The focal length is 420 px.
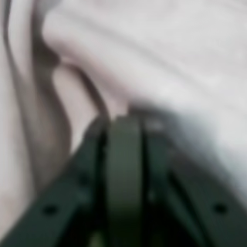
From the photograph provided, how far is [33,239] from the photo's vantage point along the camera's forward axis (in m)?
0.074

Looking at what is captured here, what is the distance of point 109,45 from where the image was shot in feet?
0.427

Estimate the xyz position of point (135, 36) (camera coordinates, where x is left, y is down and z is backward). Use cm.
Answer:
(-0.4, -2.6, -13.1)

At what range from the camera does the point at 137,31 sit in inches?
5.17

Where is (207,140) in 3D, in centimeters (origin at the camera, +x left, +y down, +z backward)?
(-2.3, 0.5, -11.5)

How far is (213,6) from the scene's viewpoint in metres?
0.127

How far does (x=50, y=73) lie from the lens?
0.141 metres

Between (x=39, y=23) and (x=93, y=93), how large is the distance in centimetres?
3.0

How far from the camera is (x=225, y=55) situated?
0.397 ft

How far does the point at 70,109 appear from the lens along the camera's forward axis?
0.138 meters

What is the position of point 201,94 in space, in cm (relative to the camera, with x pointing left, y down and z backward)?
(-2.2, -0.8, -11.9)

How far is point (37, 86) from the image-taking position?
139 mm

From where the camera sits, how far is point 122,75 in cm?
12.6
